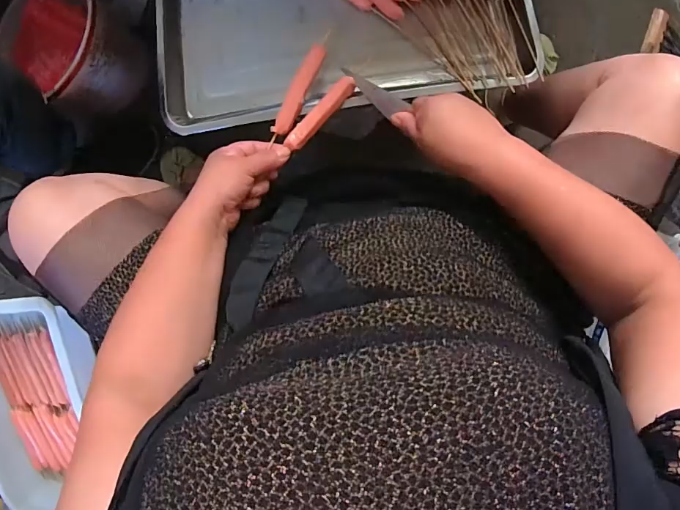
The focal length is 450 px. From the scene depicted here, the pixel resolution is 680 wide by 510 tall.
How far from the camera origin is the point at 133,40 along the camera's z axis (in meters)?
0.70

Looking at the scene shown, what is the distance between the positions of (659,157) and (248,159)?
1.383 ft

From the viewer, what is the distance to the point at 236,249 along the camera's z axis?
0.45 m

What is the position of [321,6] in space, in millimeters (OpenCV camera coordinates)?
(-27, -306, 500)

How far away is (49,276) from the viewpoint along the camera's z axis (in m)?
0.40

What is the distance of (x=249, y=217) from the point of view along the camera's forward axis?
512 millimetres

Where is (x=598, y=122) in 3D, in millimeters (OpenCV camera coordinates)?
(268, -130, 397)

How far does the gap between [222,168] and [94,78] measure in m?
0.39

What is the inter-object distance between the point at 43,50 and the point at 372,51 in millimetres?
527

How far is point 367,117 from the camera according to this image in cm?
66.6

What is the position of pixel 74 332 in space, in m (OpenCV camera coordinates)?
(-0.306, 0.100, 0.454)

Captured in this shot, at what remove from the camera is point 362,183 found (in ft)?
1.84

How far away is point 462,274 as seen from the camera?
0.35 m

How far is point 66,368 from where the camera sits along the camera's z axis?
46.0 cm

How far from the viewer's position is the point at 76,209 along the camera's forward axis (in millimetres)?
397
